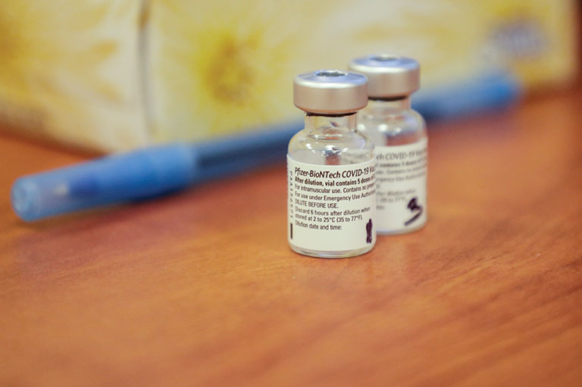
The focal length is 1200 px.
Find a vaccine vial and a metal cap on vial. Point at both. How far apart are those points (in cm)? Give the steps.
Vaccine vial: at (331, 168), depth ~ 21.5 cm
Metal cap on vial: at (330, 92), depth ~ 21.1 cm
Difference in the image plane ~ 1.3 cm
Depth difference = 21.5 - 21.1 = 0.4 cm
Distance = sqrt(difference in the image plane**2 + depth difference**2) = sqrt(1.3**2 + 0.4**2) = 1.4 cm
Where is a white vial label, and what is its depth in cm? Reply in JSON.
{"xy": [331, 206], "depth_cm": 21.7}
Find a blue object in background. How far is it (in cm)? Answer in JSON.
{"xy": [211, 157], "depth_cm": 26.8}
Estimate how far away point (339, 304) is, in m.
0.20
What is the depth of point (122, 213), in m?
0.25
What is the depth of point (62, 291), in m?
0.21
